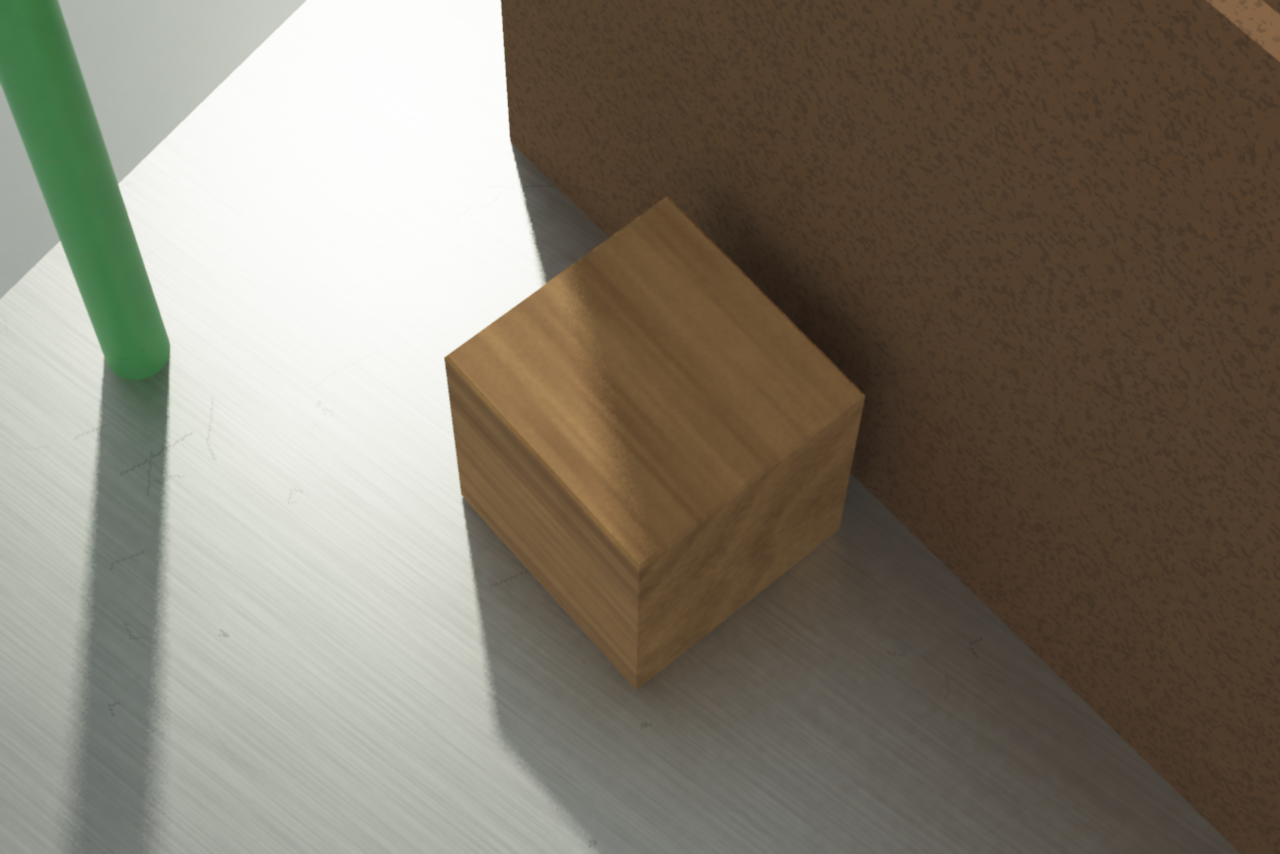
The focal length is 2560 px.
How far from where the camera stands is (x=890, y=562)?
0.426 meters

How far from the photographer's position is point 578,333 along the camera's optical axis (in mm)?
388

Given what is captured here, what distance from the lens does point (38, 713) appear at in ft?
1.355

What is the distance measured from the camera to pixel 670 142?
0.406 m

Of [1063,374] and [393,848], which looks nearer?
[1063,374]

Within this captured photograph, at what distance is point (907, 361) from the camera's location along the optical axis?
387mm

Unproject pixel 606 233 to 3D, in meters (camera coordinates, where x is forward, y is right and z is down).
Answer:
(0.453, -0.006, -0.034)

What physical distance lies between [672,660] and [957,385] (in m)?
0.072

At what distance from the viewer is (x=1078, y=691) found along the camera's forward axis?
1.362 ft

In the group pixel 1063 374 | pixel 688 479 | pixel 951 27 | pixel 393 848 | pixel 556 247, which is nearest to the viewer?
pixel 951 27

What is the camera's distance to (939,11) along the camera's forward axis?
31.5 cm

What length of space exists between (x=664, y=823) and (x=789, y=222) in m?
0.097

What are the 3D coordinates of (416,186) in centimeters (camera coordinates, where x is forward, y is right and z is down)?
(45.8, -4.0, -4.3)

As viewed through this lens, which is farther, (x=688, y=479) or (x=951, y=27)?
(x=688, y=479)

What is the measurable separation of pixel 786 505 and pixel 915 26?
0.099 metres

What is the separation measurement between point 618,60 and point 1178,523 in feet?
0.382

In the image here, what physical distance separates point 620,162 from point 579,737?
96mm

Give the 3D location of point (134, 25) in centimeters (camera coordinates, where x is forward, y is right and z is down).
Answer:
(47.4, -9.4, -7.4)

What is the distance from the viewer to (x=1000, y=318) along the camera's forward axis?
354 mm

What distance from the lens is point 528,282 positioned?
449 mm

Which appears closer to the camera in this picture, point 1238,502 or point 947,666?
point 1238,502

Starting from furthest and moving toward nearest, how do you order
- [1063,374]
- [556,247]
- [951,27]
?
[556,247], [1063,374], [951,27]
